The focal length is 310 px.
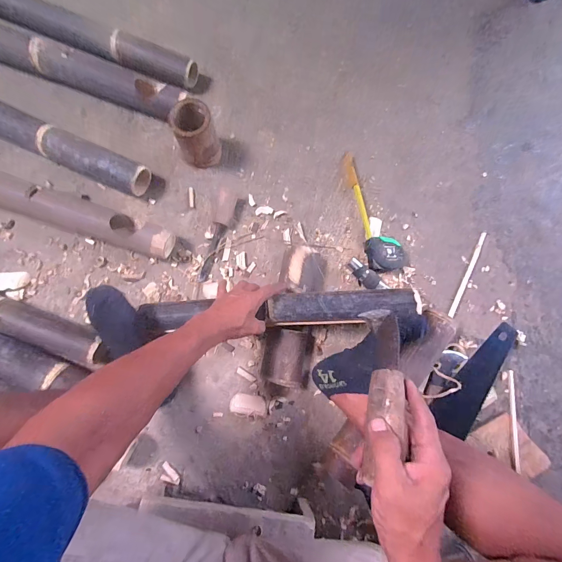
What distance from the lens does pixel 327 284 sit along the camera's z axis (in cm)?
68.4

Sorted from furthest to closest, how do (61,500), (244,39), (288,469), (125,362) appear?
1. (244,39)
2. (288,469)
3. (125,362)
4. (61,500)

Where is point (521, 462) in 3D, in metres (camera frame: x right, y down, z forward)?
(0.463, 0.350, 0.589)

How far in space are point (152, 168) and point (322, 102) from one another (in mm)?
461

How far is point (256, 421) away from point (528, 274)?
0.73 m

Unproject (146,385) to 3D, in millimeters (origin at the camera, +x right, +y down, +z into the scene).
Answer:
(-148, 115, 335)

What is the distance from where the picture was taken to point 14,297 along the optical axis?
24.05 inches

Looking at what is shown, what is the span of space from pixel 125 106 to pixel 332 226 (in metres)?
0.57

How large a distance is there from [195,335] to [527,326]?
0.75 m

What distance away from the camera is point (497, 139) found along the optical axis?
822 mm

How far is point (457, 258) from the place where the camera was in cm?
73.2

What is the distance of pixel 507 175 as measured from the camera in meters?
0.80

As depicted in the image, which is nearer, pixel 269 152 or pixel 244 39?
pixel 269 152

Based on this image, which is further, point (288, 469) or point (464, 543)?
point (288, 469)

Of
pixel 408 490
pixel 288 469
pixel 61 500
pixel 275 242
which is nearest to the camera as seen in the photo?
pixel 61 500

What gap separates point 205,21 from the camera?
849 millimetres

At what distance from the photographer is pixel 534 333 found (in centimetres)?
70.8

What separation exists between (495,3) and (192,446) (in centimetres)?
145.2

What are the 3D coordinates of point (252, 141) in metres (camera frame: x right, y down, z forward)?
(-0.070, -0.340, 0.747)

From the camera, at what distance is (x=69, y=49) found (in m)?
0.66

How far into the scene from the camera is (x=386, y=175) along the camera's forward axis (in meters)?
0.77

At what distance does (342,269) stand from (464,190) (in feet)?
1.30
